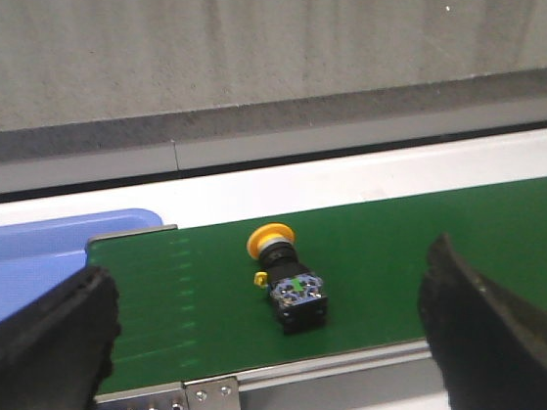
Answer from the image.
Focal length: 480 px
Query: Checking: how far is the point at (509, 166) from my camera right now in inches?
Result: About 23.9 inches from the camera.
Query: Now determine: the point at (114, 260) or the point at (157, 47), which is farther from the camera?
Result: It's the point at (157, 47).
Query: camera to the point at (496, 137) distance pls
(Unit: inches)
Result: Looks like 26.1 inches.
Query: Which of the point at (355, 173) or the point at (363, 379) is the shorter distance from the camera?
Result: The point at (363, 379) is closer to the camera.
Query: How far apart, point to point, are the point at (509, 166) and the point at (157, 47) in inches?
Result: Approximately 19.3 inches.
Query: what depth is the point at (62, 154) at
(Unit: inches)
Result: It's roughly 21.8 inches from the lens.
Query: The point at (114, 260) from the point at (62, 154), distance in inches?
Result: 8.7 inches or so.
